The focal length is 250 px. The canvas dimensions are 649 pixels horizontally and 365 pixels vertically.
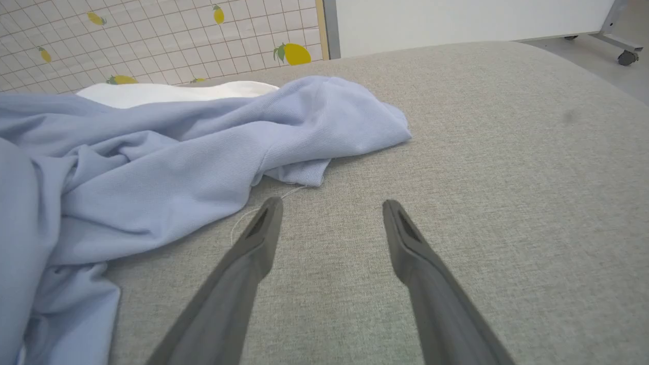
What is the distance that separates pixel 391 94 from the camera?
26.7 centimetres

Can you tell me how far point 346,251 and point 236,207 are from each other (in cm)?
8.1

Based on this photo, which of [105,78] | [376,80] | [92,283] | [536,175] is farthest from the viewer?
[105,78]

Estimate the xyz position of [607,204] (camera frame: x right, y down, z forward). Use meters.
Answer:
(0.186, 0.015, 0.159)

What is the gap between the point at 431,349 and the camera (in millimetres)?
61

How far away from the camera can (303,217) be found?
16.8 centimetres

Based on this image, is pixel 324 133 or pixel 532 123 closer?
pixel 324 133

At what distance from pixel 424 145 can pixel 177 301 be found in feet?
0.66

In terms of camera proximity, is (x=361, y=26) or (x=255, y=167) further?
(x=361, y=26)

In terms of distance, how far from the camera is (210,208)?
0.553 ft

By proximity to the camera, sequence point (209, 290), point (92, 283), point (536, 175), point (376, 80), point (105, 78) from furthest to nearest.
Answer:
point (105, 78), point (376, 80), point (536, 175), point (92, 283), point (209, 290)

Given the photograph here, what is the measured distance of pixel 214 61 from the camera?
821mm

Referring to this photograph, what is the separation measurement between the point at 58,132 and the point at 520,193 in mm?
337

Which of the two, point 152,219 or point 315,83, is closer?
point 152,219

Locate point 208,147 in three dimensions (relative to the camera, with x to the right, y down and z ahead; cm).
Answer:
(-7.7, -2.3, 16.9)

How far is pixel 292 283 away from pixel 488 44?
0.42 meters

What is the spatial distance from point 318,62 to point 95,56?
33.88 inches

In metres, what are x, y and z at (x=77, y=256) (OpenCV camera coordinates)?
(-0.143, 0.043, 0.141)

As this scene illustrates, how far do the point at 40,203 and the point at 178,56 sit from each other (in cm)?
84.5

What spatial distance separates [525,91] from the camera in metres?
0.26

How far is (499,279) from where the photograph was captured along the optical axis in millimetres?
136

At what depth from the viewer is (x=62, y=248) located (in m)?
0.14

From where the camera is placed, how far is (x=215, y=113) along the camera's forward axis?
8.42 inches
